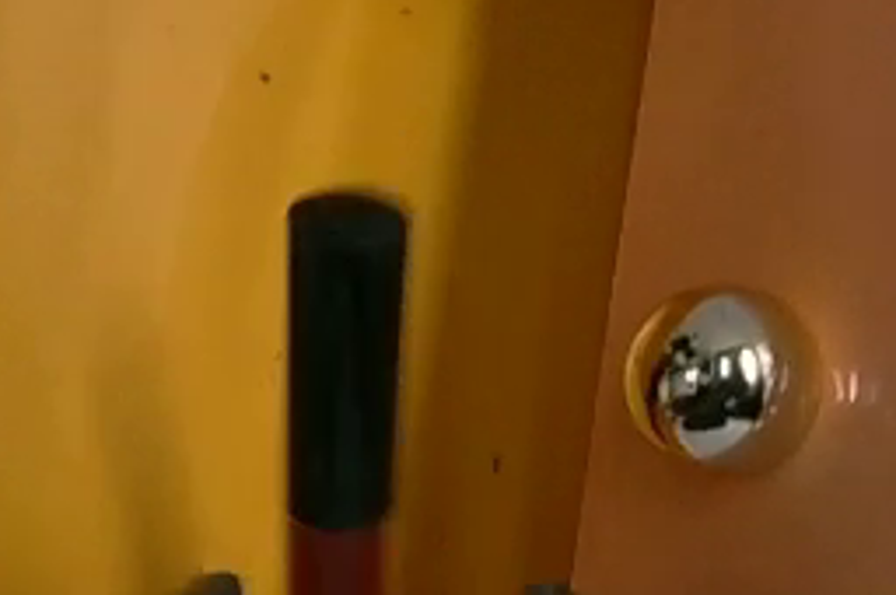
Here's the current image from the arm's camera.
**How broad is the shiny round knob seen at (722,376)? (Unit: millimetres)**
22 mm

**From the red lip-gloss tube seen at (355,236), how far is the shiny round knob seen at (722,376)?
A: 47 mm
B: 23 mm
C: 96 mm
D: 196 mm**
A

